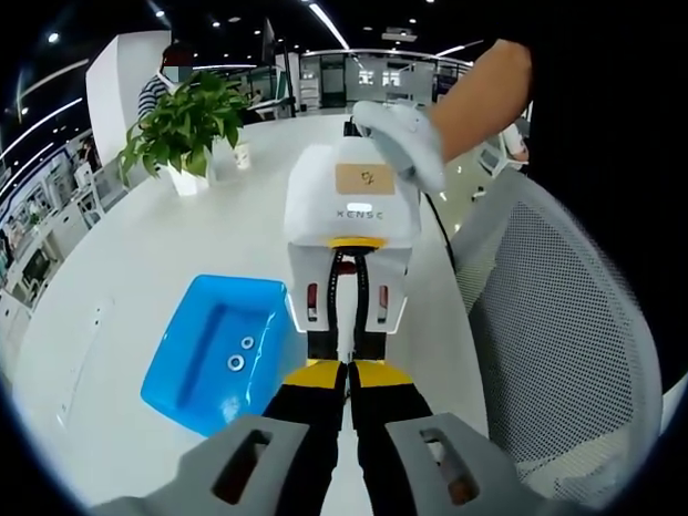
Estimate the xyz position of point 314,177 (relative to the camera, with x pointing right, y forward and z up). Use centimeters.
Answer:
(-1.3, 9.7, 3.5)

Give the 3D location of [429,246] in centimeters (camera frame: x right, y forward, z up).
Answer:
(13.3, 34.8, 1.8)

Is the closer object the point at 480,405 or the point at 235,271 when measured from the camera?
the point at 480,405

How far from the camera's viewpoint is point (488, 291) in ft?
0.878

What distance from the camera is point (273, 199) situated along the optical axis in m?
0.483

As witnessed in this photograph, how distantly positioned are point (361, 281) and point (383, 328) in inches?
1.45

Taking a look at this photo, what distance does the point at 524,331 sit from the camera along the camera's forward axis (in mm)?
188

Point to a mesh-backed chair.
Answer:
(563, 343)

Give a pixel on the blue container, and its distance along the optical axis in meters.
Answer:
(198, 355), 0.216 meters

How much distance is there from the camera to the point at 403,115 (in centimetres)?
9.1

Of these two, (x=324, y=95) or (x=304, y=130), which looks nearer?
(x=304, y=130)

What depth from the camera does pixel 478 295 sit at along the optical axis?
28.6cm

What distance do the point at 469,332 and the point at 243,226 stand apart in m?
0.406

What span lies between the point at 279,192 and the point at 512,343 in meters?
0.520

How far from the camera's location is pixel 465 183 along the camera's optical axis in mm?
2324

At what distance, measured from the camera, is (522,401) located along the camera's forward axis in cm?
15.1

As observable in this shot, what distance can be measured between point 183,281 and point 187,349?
143mm

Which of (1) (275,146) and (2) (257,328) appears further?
(1) (275,146)

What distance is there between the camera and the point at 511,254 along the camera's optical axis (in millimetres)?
238
